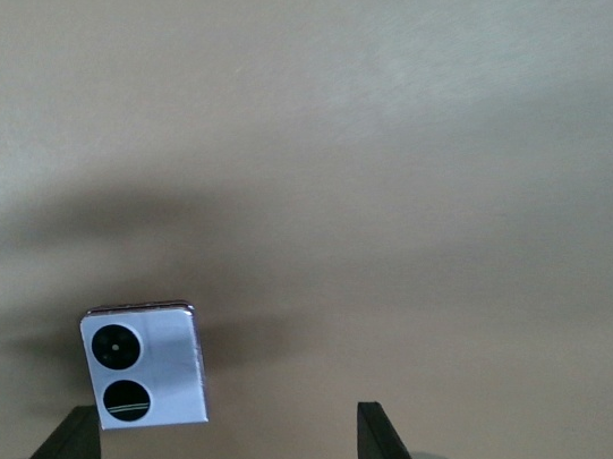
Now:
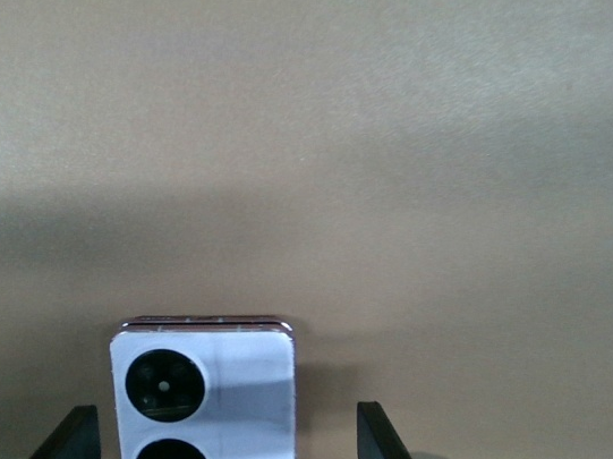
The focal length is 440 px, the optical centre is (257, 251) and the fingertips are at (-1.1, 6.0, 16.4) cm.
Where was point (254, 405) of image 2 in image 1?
[172, 355]
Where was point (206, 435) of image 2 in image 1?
[145, 376]
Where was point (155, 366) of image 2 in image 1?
[109, 335]
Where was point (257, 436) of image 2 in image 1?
[176, 375]
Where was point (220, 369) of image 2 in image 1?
[148, 334]
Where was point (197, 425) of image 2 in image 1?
[139, 370]
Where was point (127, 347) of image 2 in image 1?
[90, 325]
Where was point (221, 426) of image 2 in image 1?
[153, 370]
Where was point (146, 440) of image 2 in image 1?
[109, 382]
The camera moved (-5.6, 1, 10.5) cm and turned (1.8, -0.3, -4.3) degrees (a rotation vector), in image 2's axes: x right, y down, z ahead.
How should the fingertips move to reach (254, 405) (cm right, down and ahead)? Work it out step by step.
Match in image 1: (172, 355)
Lens distortion: small
With the camera's turn undone = (172, 355) rotated by (-1.8, 0.3, 4.3) degrees = (166, 363)
Disparity in x = 166 - 254 = -88 px
Pixels from centre = 166 - 257 = -91 px
Depth = (focal length × move right - pixels from centre × move ahead) / disparity = (440 × (-5.6) - (-91) × 10.5) / (-88) = (-2464 - (-955.5)) / (-88) = -1508.5 / (-88) = 17.1 cm
Right of the camera = (x - centre x) × depth / focal length = (254 - 257) × 17.1 / 440 = -0.1 cm
Down from the camera = (y - centre y) × depth / focal length = (405 - 251) × 17.1 / 440 = 6.0 cm
From the fingertips = (right, down, depth) - fingertips = (-0.1, 6.0, 17.1) - (-1.1, 6.0, 16.4) = (1.0, 0.0, 0.7) cm
Between the fingers? maybe
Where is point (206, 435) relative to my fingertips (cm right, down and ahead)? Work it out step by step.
Match in image 1: (145, 376)
Lens distortion: small
With the camera's turn undone = (145, 376) rotated by (-1.8, 0.3, 4.3) degrees = (137, 382)
Disparity in x = 137 - 206 = -69 px
Pixels from centre = 137 - 257 = -120 px
Depth = (focal length × move right - pixels from centre × move ahead) / disparity = (440 × (-5.6) - (-120) × 10.5) / (-69) = (-2464 - (-1260)) / (-69) = -1204 / (-69) = 17.4 cm
Right of the camera = (x - centre x) × depth / focal length = (206 - 257) × 17.4 / 440 = -2.0 cm
Down from the camera = (y - centre y) × depth / focal length = (435 - 251) × 17.4 / 440 = 7.3 cm
From the fingertips = (right, down, depth) - fingertips = (-2.0, 7.3, 17.4) - (-1.1, 6.0, 16.4) = (-0.9, 1.3, 1.0) cm
Between the fingers? maybe
